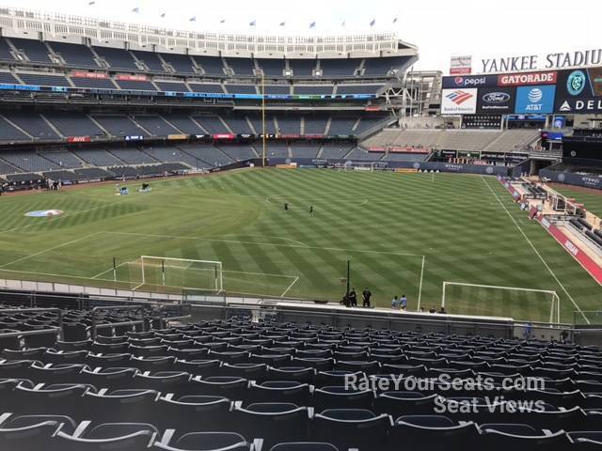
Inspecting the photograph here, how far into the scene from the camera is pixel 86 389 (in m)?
6.19

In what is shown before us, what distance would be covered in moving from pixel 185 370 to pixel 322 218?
1457 inches

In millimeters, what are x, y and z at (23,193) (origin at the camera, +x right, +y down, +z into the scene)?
(-39336, -4608, 62062)

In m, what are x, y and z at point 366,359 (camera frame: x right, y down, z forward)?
(1.43, 2.92, 9.53)

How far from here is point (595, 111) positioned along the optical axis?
73375mm

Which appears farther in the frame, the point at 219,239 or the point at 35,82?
the point at 35,82

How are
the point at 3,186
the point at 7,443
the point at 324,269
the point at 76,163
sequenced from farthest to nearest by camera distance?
the point at 76,163
the point at 3,186
the point at 324,269
the point at 7,443

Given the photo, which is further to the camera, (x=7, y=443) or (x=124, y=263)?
(x=124, y=263)

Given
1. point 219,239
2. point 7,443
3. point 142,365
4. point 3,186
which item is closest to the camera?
point 7,443

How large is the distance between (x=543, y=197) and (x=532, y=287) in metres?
30.9

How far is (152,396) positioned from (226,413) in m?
1.13

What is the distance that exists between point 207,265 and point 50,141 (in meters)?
62.1

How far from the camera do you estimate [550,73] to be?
259ft

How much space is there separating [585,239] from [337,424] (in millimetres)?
38463

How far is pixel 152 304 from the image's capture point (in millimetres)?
19969

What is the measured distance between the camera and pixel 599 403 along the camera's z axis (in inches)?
271

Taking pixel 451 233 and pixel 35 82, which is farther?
pixel 35 82

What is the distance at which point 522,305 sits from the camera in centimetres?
2477

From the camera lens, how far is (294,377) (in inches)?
305

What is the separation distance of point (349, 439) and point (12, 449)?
3.48 meters

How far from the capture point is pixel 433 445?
479 cm

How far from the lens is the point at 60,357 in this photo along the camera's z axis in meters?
8.82

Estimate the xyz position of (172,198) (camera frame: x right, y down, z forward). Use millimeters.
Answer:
(-16644, -3475, 56656)
